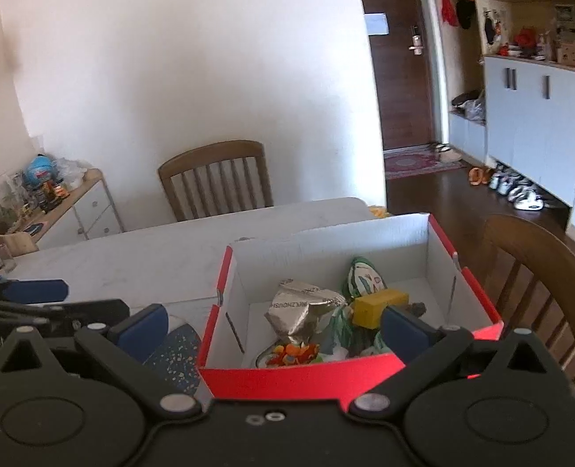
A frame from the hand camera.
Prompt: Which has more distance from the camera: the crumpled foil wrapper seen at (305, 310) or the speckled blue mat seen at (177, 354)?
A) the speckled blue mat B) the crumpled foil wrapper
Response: A

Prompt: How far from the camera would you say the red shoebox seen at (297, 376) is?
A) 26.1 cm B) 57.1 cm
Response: A

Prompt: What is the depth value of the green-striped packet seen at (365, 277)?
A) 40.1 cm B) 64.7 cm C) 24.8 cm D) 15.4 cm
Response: A

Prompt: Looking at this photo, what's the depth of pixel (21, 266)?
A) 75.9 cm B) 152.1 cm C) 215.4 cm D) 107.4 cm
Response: A

